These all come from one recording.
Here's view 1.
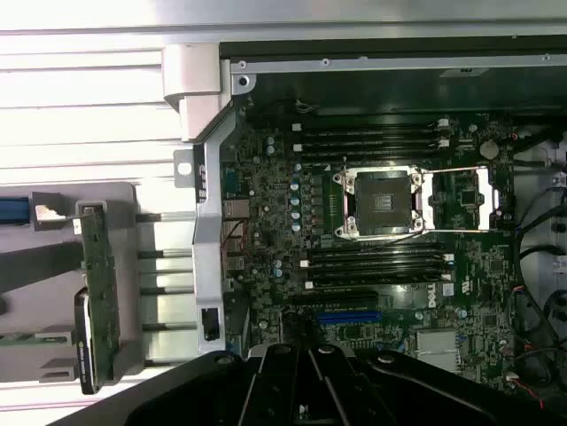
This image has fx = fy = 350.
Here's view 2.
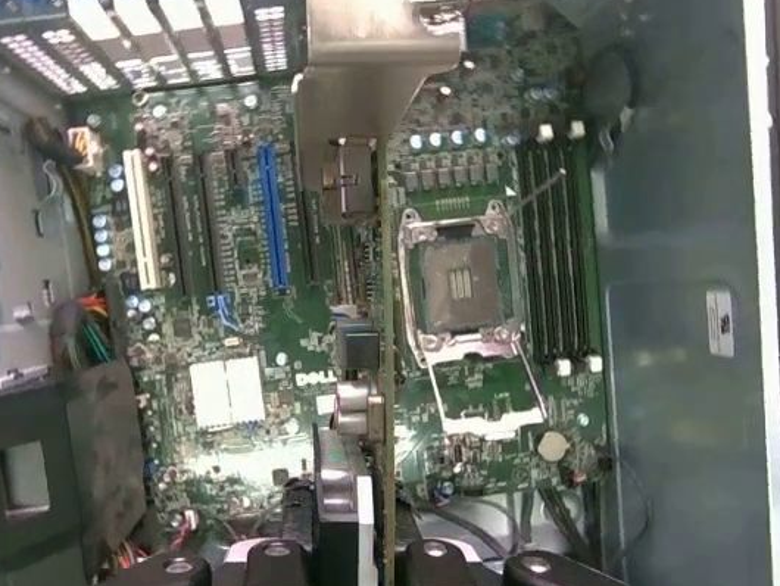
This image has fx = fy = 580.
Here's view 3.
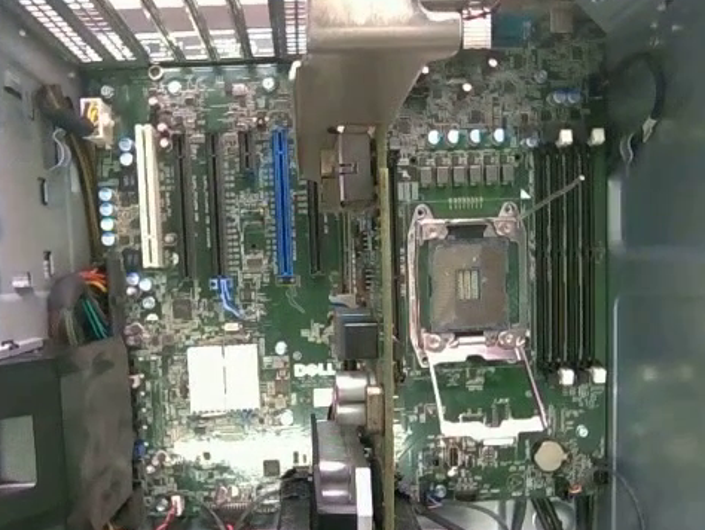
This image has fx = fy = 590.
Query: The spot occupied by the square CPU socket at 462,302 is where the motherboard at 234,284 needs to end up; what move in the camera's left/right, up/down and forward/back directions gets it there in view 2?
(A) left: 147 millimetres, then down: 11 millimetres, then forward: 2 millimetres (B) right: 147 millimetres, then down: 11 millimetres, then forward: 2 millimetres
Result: B
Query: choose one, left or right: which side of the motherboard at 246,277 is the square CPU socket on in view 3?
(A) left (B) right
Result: B
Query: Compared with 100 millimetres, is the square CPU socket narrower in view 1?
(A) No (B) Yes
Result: B
